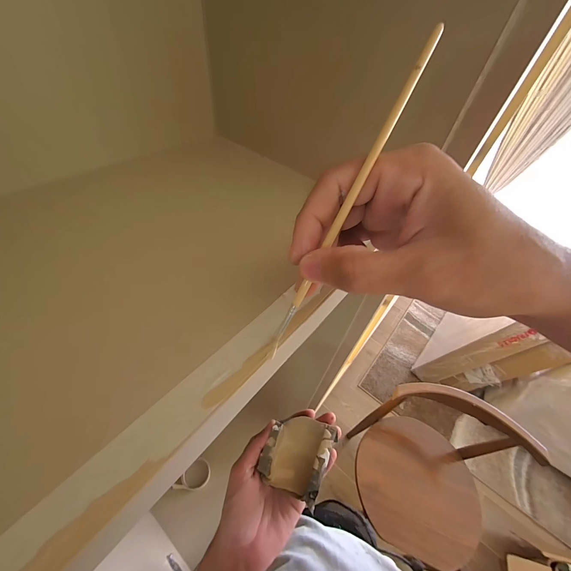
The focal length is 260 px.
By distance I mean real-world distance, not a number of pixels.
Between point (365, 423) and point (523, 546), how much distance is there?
90.3 centimetres

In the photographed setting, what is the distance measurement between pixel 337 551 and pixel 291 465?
0.597 ft

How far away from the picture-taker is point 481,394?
62.95 inches

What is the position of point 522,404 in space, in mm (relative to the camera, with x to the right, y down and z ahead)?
(1191, 598, 1314)

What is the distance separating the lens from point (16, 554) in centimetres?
9.6

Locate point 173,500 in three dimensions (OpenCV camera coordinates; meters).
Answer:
(-0.338, 0.649, 0.790)

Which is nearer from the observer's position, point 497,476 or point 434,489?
point 434,489

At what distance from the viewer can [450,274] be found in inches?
4.36

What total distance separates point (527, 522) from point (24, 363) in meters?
2.014

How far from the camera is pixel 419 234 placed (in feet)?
0.404

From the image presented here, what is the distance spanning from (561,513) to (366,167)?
2133mm

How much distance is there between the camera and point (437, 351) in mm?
1737

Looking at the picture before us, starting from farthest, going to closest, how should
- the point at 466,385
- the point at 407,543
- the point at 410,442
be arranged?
the point at 466,385 → the point at 410,442 → the point at 407,543

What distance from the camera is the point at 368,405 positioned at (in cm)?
154.6

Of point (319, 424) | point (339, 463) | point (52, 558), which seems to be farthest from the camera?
point (339, 463)

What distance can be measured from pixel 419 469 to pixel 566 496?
1046 mm

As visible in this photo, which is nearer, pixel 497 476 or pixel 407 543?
pixel 407 543

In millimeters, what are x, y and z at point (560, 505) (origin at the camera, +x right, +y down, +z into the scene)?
(1431, 1147, 1361)

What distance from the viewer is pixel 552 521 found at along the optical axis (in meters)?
1.282

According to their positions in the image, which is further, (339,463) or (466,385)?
(466,385)

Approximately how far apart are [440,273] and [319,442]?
27.5 centimetres

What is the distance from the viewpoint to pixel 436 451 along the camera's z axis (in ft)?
3.638

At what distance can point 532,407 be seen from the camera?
1.286 m
